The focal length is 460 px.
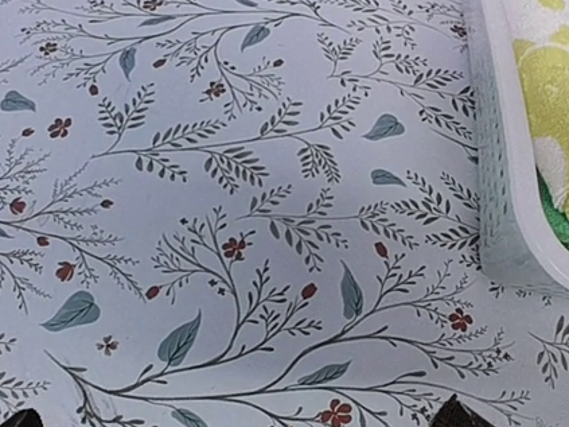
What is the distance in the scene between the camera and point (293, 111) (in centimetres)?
29.8

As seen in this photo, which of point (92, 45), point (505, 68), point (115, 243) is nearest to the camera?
point (505, 68)

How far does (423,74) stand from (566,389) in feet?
0.800

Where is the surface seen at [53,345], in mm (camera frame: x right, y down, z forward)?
(-122, 72, 216)

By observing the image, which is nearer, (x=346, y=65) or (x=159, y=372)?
(x=159, y=372)

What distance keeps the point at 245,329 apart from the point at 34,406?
12.2 cm

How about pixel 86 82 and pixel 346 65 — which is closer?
pixel 86 82

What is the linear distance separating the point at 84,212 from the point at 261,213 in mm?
105

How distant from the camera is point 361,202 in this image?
27.6cm

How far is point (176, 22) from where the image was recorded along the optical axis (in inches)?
12.72

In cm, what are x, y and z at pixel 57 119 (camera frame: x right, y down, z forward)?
(-15.1, -6.3, 27.5)

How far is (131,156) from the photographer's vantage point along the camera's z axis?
10.60 inches

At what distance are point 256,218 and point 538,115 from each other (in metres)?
0.160

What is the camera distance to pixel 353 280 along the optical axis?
254 millimetres

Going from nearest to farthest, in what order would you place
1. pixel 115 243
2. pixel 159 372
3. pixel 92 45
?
pixel 159 372
pixel 115 243
pixel 92 45

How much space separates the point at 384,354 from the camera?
238 millimetres

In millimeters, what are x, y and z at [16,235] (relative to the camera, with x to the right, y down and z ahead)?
(-158, 14, 239)

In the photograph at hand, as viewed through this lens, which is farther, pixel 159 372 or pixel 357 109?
pixel 357 109

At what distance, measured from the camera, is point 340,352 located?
236 mm

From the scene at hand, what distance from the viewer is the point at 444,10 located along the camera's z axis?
1.215ft

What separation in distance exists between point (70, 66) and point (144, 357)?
21.3cm

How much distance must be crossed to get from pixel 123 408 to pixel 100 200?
0.396 feet

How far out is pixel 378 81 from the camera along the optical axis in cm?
31.9
